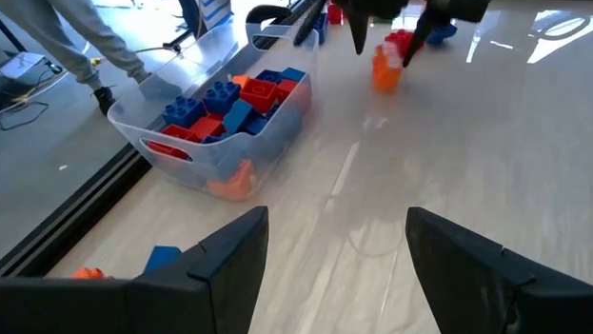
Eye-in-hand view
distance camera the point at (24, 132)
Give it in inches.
80.3in
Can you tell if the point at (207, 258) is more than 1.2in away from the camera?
yep
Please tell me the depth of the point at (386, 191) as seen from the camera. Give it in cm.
27.4cm
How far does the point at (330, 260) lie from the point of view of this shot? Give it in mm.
238mm
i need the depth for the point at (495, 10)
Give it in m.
0.477m
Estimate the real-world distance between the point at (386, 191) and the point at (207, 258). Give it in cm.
22.9cm
